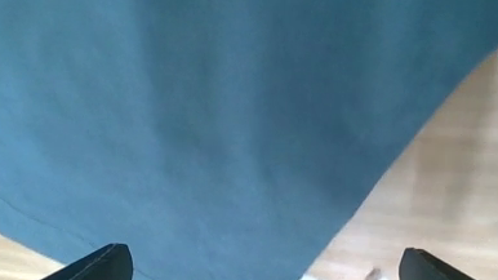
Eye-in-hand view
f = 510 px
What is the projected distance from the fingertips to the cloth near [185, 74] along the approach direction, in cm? 4 centimetres.
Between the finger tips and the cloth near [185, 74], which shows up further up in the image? The cloth near [185, 74].
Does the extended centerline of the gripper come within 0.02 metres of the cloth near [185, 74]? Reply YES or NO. NO.
